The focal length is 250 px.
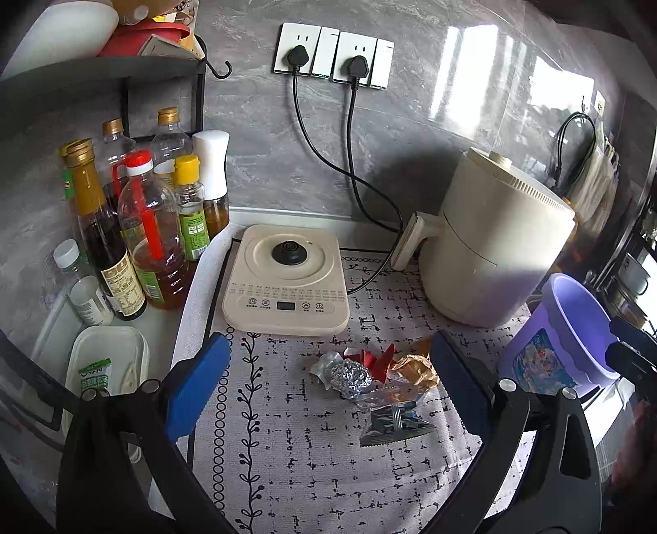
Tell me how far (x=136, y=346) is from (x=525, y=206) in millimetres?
515

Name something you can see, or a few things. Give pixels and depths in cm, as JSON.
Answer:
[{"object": "patterned mat", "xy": [296, 464], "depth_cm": 19.6}]

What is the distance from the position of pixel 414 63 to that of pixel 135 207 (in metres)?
0.445

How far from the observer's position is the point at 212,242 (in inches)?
14.71

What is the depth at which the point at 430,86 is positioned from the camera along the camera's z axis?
1.058 ft

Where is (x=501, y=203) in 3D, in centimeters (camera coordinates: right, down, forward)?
(21.8, -7.5, 25.7)

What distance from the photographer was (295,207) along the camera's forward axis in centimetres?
46.2

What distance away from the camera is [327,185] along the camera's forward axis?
43.8 cm

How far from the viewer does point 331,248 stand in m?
0.435

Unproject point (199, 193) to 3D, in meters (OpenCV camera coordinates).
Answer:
(-0.178, -0.096, 0.309)

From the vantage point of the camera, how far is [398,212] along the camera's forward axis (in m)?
0.440

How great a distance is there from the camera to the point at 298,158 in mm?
400

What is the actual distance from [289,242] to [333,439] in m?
0.293

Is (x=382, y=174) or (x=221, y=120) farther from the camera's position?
(x=382, y=174)

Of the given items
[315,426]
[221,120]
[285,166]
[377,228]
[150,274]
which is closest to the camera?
[315,426]

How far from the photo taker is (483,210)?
0.282m

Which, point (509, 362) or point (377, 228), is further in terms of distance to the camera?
point (377, 228)

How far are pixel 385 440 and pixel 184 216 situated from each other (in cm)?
36.9
